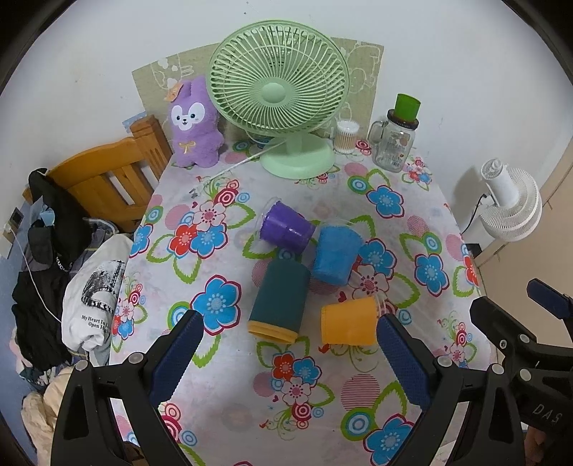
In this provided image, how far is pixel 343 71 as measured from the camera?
23.3 centimetres

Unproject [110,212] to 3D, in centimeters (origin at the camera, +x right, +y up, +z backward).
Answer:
(-75.2, 15.7, -69.7)

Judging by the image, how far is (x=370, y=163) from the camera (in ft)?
1.602

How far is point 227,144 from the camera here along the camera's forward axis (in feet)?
1.782

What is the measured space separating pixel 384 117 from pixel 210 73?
1.502 feet

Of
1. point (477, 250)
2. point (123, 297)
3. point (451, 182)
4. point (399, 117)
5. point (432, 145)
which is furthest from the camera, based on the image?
point (477, 250)

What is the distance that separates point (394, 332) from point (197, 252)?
1.186ft

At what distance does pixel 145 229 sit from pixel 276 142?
36.8 cm

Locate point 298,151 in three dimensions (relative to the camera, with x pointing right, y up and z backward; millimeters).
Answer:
(22, 225, -471)

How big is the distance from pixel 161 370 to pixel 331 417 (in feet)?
0.925

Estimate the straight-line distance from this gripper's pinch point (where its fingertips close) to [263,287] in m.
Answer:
0.170

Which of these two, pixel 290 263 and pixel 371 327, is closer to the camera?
pixel 371 327

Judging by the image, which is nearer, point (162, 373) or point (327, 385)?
point (162, 373)

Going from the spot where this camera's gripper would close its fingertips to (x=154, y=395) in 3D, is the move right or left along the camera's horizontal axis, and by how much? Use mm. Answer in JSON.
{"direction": "left", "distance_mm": 48}

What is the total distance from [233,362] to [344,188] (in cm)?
39.1

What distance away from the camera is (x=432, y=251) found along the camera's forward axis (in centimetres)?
36.4

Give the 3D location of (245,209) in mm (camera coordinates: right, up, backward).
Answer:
(-85, 80, -424)

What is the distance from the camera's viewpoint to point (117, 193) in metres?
0.642

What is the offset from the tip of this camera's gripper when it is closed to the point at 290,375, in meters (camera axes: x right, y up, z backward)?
(0.002, -0.143, -0.145)

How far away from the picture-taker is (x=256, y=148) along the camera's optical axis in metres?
0.526

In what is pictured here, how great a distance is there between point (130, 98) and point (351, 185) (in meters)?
0.628

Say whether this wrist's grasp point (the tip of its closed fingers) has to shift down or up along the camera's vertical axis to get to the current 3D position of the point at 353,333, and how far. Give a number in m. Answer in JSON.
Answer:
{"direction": "down", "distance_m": 0.068}

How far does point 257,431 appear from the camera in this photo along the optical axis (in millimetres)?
232

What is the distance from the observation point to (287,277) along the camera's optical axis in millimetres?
299

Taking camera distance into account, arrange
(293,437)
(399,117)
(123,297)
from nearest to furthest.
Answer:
(293,437)
(123,297)
(399,117)

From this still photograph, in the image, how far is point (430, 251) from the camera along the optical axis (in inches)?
14.32

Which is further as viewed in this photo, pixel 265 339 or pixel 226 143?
pixel 226 143
